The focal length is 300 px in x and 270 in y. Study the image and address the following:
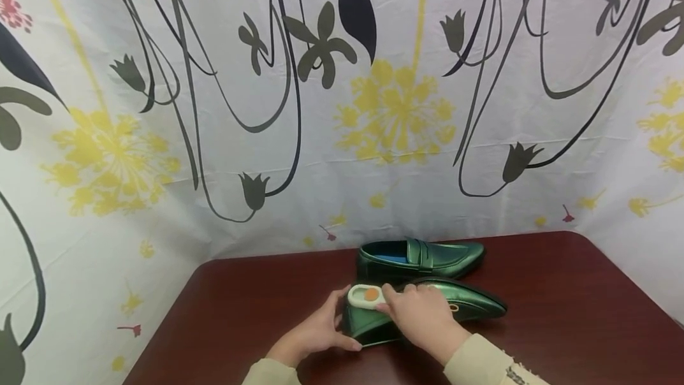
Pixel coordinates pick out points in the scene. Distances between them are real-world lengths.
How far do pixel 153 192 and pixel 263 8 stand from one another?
45.3 cm

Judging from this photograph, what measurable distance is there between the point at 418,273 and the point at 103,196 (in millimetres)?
623

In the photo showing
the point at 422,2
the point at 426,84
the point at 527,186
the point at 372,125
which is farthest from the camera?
the point at 527,186

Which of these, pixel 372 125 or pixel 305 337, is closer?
pixel 305 337

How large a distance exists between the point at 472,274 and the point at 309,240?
40.0 cm

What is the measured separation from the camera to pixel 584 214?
0.70 m

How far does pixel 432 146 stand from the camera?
0.63 m

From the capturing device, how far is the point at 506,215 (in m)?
0.75

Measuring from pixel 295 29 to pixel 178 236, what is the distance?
567 millimetres

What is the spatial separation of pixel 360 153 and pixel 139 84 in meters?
0.44

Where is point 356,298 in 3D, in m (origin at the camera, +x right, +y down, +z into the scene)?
(0.027, 0.208, 0.548)

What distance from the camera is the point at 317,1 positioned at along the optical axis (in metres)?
0.49

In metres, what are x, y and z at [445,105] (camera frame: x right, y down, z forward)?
(0.200, -0.187, 0.569)

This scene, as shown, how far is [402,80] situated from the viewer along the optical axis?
55.1cm

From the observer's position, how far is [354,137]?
0.62 metres

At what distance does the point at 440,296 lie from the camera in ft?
1.58

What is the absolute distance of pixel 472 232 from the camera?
76.5 cm

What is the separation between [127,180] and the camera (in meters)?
0.58

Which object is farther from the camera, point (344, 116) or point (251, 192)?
point (251, 192)

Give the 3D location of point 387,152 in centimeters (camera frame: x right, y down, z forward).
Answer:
(9.8, -9.6, 64.5)

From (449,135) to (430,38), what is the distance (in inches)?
8.15

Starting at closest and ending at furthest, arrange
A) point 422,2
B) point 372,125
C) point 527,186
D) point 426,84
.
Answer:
point 422,2
point 426,84
point 372,125
point 527,186

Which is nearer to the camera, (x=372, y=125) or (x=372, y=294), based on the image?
(x=372, y=294)
